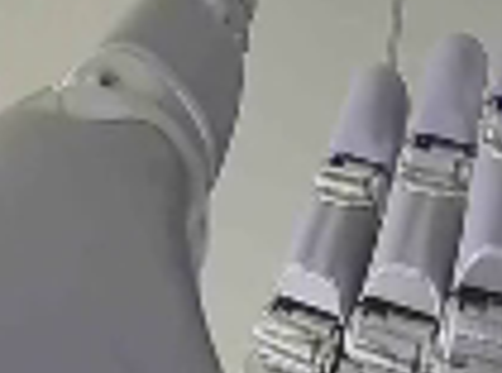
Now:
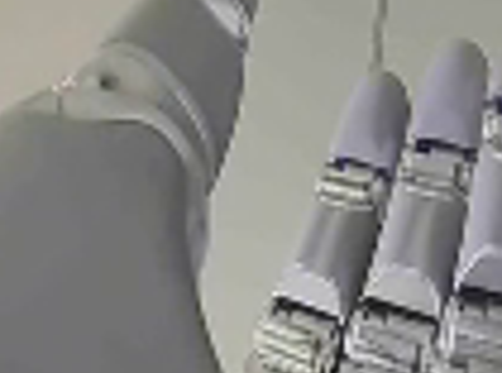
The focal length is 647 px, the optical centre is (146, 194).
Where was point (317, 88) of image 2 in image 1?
[331, 96]
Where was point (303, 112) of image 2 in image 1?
[316, 119]
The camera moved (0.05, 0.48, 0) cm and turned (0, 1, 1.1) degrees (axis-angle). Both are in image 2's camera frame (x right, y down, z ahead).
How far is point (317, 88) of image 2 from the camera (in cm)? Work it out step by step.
Match in image 1: (331, 96)
Lens distortion: too large to triangulate
Depth ≈ 99.2 cm
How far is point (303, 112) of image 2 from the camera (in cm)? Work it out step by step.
Match in image 1: (316, 119)
Lens distortion: too large to triangulate
Depth ≈ 99.3 cm
